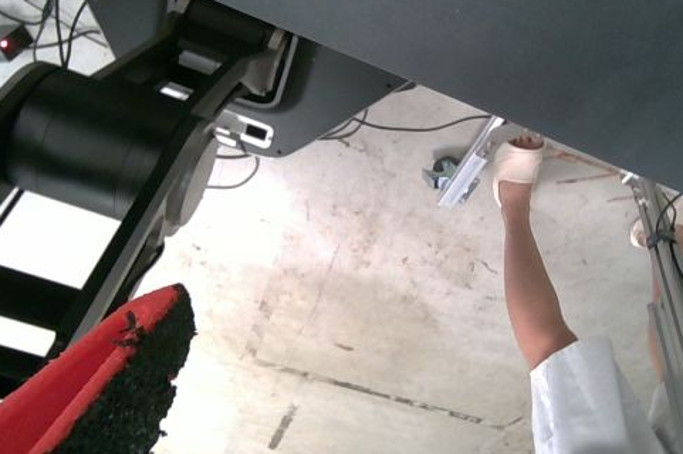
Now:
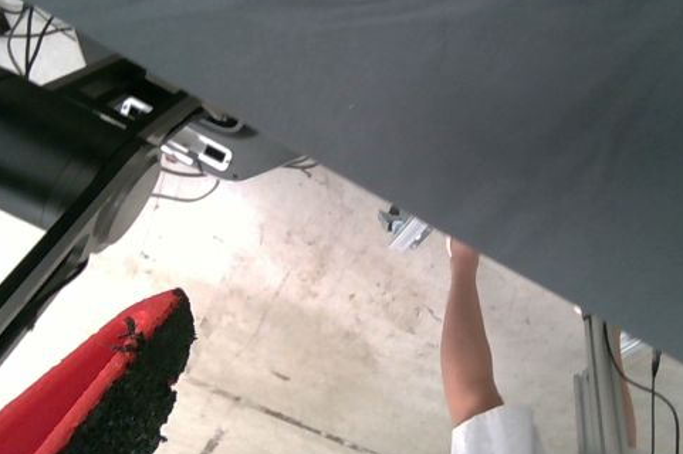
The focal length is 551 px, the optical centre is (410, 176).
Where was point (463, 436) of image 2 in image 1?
[544, 375]
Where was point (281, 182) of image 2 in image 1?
[321, 155]
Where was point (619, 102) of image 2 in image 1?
out of view
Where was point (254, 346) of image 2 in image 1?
[315, 322]
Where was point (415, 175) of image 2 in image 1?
[529, 79]
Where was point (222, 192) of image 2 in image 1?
[263, 174]
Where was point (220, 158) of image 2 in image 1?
[262, 136]
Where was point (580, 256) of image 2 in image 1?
out of view
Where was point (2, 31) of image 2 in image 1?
[26, 44]
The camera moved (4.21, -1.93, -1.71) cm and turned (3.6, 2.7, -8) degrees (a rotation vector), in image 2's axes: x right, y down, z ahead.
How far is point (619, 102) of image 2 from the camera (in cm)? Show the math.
Match in image 1: out of view, so can't triangulate
Depth ~ 21.9 cm
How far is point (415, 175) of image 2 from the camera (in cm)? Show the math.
Match in image 1: (529, 79)
Lens distortion: small
Corrected for the turn = (529, 79) rotated by (-3.6, -2.7, 8) degrees = (511, 130)
Disparity in x = 511 - 415 = 96 px
Pixels from centre = 511 - 410 = 101 px
Depth = (focal length * move right - pixels from centre * move ahead) / disparity = (551 * 4.21 - 101 * (-1.71)) / 96 = (2319.71 - (-172.71)) / 96 = 2492.42 / 96 = 26.0 cm
